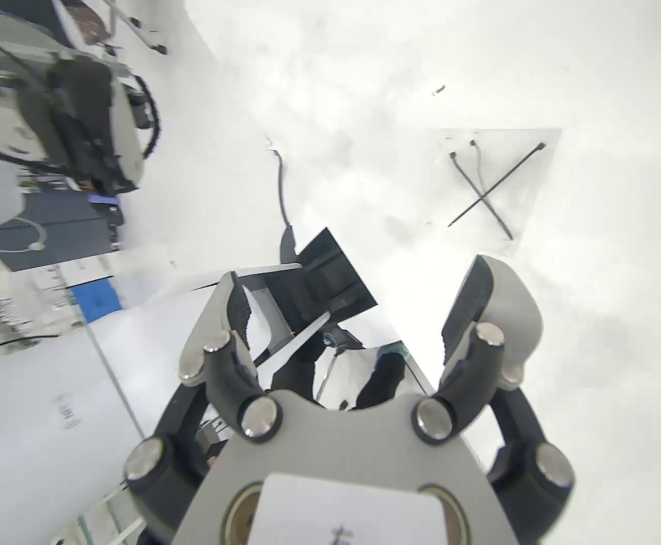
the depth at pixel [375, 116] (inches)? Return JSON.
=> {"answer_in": 10.1}
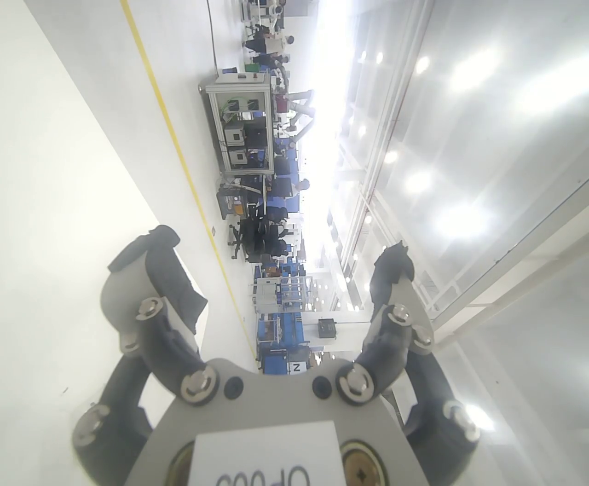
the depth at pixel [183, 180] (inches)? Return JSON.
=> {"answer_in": 84.9}
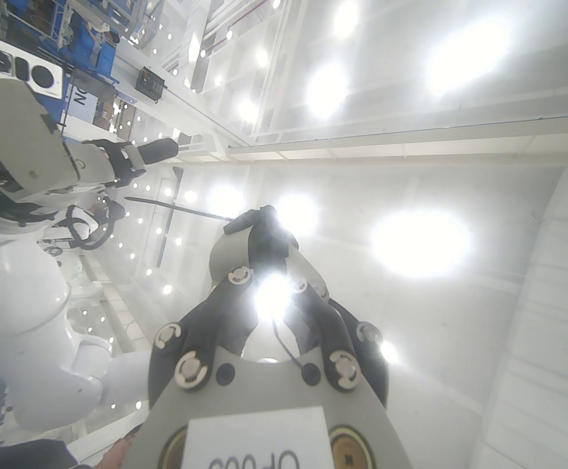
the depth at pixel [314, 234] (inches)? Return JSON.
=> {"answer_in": 207.8}
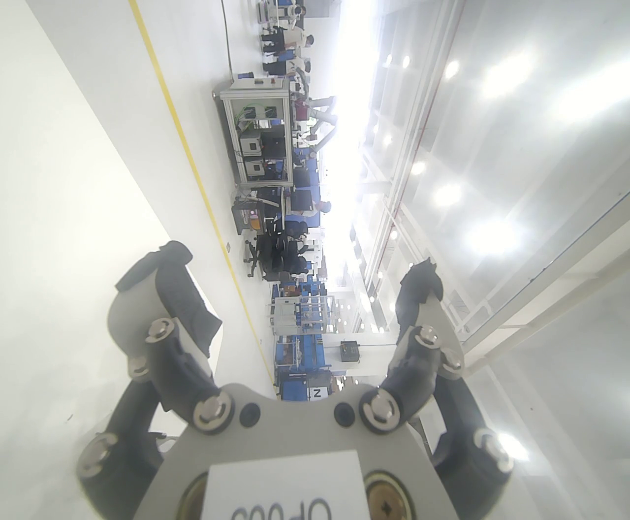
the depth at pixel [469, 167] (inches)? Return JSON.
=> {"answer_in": 175.4}
